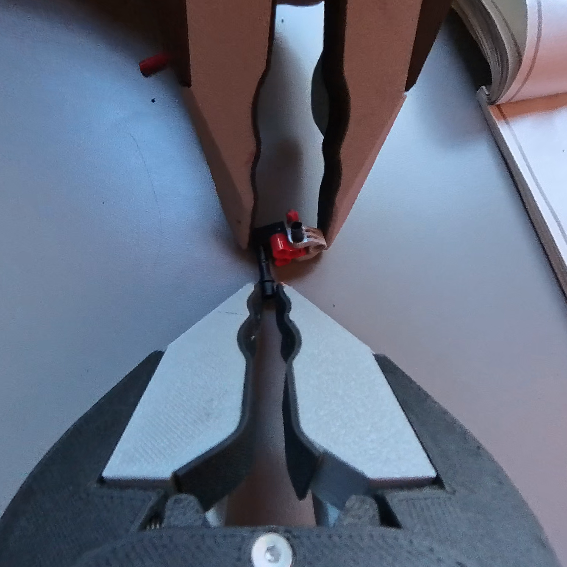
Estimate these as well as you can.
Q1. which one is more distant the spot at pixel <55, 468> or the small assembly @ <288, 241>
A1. The small assembly @ <288, 241>.

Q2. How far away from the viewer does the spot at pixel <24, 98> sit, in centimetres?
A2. Roughly 16.6 centimetres.

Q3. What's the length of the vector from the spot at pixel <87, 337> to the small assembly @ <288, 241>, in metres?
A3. Roughly 0.093 metres.

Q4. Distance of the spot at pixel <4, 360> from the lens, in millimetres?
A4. Roughly 129 millimetres.

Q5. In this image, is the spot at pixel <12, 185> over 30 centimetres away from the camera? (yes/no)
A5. No.

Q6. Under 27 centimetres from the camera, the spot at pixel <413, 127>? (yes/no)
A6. Yes.

